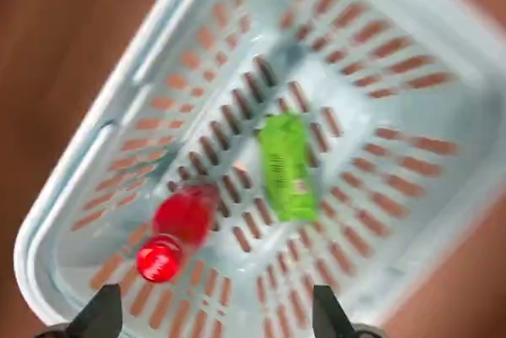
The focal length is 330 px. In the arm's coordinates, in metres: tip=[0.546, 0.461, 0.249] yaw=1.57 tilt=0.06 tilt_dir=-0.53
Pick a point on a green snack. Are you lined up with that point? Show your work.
Green snack: at (283, 138)
Where the gripper would land: (236, 187)
Offset right in the picture ≈ 0.049 m
Offset up in the picture ≈ 0.060 m
Picture right, in the arm's axes = (cos(yaw), sin(yaw)) = (cos(1.57), sin(1.57)) = (0.001, 1.000)
Picture up, in the arm's axes = (-sin(yaw), cos(yaw)) = (-1.000, 0.001)
Move = offset right × picture right + offset up × picture up = 0.049 × (0.001, 1.000) + 0.060 × (-1.000, 0.001) = (-0.060, 0.049) m
Goal = tip + move = (0.546, 0.461) + (-0.060, 0.049) = (0.486, 0.510) m
Length of the move = √((-0.060)² + 0.049²) = 0.077 m
Lined up (within 0.02 m)? 0.077 ≥ 0.02, so no
